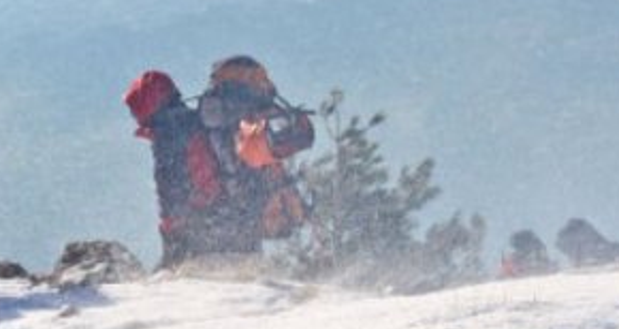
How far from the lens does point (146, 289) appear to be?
10.7 m

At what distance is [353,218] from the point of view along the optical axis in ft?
115

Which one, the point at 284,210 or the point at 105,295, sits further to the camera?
the point at 284,210

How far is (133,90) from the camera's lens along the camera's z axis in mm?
13899

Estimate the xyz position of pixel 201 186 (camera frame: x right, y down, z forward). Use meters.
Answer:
(-1.00, 0.21, 14.01)

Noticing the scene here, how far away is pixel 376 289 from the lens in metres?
12.4

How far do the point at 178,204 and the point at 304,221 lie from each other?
1.39 metres

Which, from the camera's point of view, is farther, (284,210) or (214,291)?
(284,210)

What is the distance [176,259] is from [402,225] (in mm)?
22305

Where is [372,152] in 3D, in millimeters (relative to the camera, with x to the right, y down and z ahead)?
(1748, -333, 42561)

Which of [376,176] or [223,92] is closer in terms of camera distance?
[223,92]

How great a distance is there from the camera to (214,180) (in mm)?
14027

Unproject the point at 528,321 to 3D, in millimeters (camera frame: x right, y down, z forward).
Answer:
(1072, 772, 7607)

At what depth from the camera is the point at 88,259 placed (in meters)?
12.4

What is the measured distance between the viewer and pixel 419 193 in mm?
44443

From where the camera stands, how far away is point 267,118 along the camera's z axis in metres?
14.0

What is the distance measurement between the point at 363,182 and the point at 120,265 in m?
28.5

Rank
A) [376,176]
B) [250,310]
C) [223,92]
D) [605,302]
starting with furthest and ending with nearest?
[376,176] → [223,92] → [250,310] → [605,302]

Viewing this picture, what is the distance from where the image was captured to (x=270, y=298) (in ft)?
33.4

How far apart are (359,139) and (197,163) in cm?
2659

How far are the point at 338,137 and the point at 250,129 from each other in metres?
24.9

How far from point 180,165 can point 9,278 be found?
3024mm

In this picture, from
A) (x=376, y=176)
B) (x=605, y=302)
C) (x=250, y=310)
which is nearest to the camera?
(x=605, y=302)
